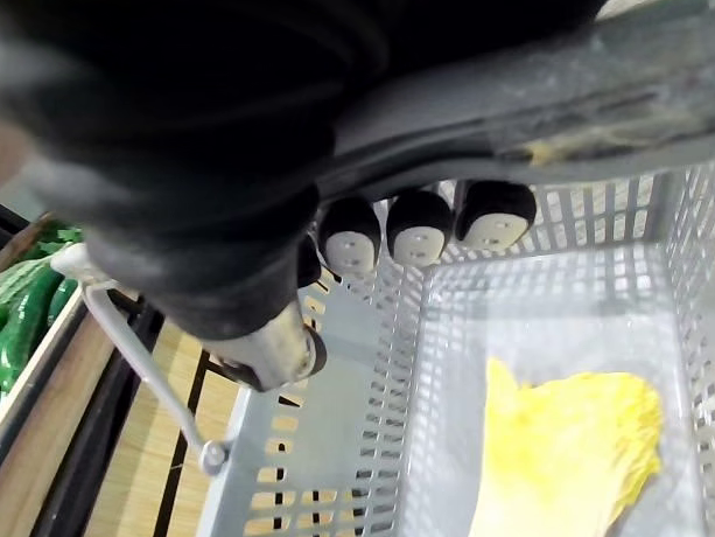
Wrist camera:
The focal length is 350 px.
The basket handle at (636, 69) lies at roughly 2 inches from the camera.
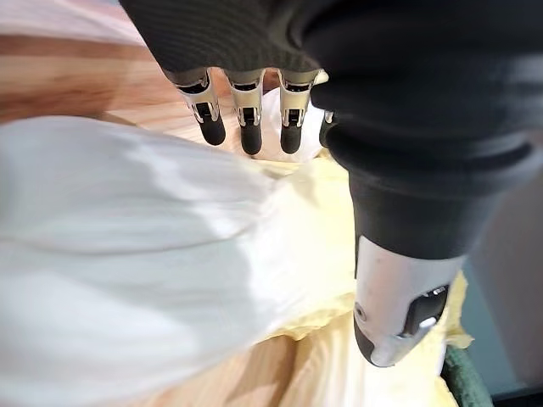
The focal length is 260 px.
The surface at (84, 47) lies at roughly 6 inches from the camera.
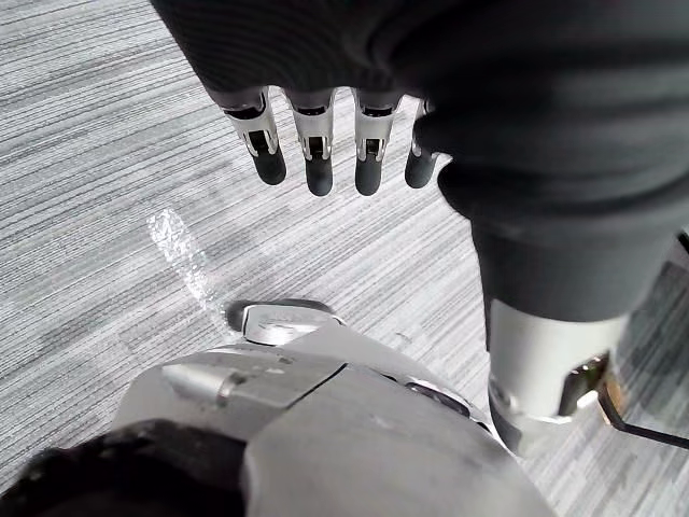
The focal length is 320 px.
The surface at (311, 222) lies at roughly 24 inches from the camera.
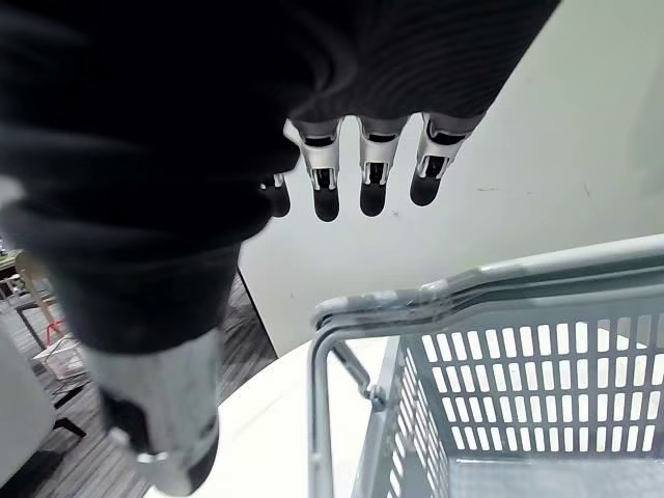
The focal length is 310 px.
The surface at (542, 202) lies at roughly 22 inches from the camera.
